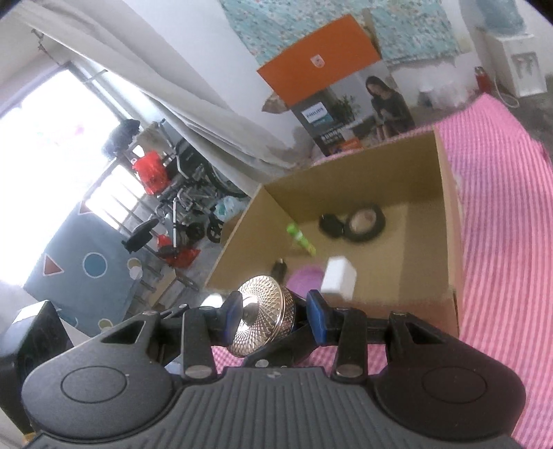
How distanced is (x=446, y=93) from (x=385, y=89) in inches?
26.99

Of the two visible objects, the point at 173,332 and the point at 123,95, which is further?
the point at 123,95

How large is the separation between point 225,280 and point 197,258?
5.104 ft

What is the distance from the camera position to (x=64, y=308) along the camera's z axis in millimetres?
1398

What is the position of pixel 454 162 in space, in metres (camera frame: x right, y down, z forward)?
(0.282, -0.112, 0.323)

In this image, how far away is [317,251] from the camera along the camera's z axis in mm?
413

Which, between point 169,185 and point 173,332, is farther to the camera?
point 169,185

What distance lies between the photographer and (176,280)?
1.506 m

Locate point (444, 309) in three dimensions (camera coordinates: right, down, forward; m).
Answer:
(0.118, 0.052, 0.146)

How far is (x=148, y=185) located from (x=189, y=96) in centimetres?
85.5

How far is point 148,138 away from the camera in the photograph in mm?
2094

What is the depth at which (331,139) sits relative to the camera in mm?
1008

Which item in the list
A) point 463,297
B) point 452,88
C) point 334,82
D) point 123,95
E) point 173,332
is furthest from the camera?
point 123,95

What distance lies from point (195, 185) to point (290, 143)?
2.222 feet

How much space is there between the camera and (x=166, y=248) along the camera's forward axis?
1551mm

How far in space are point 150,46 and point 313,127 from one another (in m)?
0.934

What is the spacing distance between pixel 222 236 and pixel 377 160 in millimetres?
1331

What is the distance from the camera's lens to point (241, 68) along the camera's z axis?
4.188 feet

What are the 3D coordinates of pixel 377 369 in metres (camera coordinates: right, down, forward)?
(0.107, 0.141, 0.227)

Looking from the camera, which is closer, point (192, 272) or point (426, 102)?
point (426, 102)

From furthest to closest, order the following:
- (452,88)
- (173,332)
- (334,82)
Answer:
1. (452,88)
2. (334,82)
3. (173,332)

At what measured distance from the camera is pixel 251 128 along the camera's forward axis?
1.225 metres

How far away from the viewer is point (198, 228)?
6.269ft
